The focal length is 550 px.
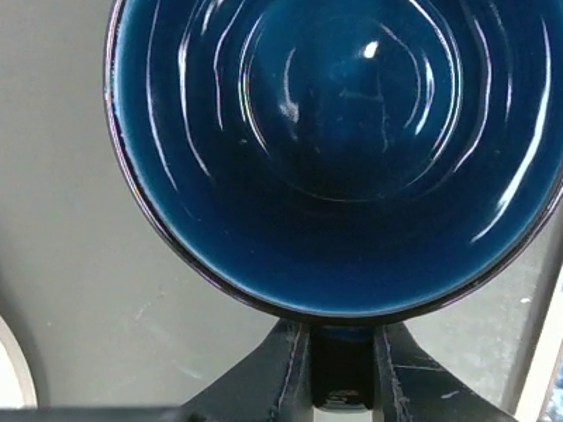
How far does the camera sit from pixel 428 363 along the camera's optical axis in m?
0.094

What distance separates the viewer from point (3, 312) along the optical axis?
312mm

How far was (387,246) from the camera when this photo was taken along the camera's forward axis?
5.09 inches

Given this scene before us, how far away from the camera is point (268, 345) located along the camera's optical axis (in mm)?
108

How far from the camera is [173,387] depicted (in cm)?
30.2

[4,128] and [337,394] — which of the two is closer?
[337,394]

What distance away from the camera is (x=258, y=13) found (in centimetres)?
14.0

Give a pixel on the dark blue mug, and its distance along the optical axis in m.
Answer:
[348, 110], 0.145 m

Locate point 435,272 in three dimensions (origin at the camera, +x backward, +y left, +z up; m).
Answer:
(-0.116, -0.033, -0.013)

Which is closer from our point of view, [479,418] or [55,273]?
[479,418]

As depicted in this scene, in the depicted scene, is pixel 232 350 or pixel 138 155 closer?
pixel 138 155

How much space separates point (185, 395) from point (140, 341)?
0.039 meters

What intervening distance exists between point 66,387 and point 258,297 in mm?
236

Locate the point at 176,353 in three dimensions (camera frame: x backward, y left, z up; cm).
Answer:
(-30.3, 5.7, -7.8)

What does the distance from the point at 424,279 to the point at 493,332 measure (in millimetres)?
198

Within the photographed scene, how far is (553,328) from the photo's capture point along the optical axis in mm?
280

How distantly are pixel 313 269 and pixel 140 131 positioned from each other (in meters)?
0.048

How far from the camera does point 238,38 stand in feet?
0.461
